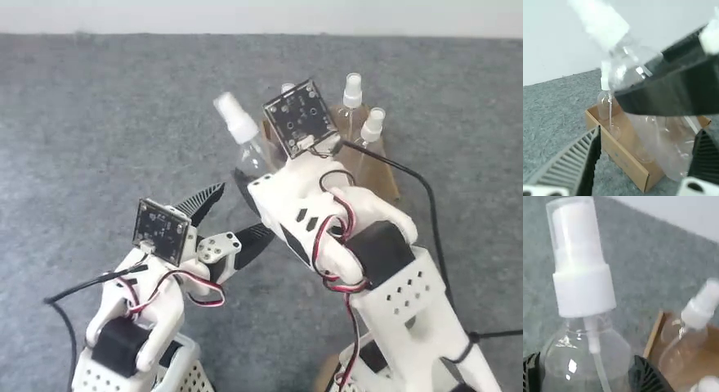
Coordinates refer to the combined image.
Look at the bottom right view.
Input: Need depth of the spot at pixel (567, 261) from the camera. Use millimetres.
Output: 108 millimetres
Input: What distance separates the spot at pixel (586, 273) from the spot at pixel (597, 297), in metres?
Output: 0.011 metres
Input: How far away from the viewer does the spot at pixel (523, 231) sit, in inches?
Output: 18.4 inches
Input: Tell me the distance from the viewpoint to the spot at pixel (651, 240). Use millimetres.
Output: 497 millimetres
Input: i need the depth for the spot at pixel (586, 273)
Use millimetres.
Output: 107 millimetres
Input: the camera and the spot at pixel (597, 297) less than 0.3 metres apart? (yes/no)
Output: yes
